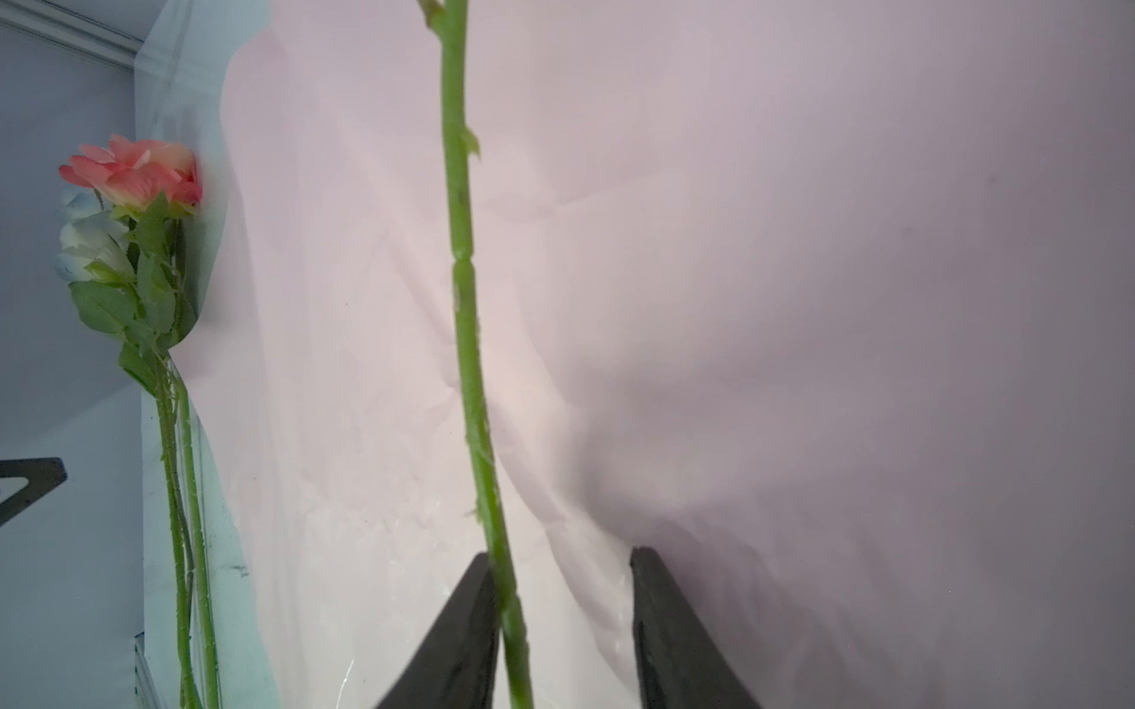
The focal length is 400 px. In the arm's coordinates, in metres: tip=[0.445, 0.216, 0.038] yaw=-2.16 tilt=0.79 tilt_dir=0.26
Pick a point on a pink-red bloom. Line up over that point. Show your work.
Pink-red bloom: at (136, 171)
Where the gripper would land: (593, 543)
Error right in the image ≈ -0.374 m
Error up in the image ≈ 0.176 m
Image right, in the arm's axes = (cos(yaw), sin(yaw)) = (cos(-2.16), sin(-2.16)) = (-0.556, -0.831)
Image up, in the arm's axes = (-sin(yaw), cos(yaw)) = (0.831, -0.556)
Move = error right × image right + error up × image up = -0.374 × (-0.556, -0.831) + 0.176 × (0.831, -0.556) = (0.354, 0.213) m
New position = tip + move = (0.445, 0.216) + (0.354, 0.213) = (0.799, 0.429) m
Distance to move = √(0.354² + 0.213²) = 0.413 m
Lined up already (within 0.02 m)? 0.413 ≥ 0.02, so no
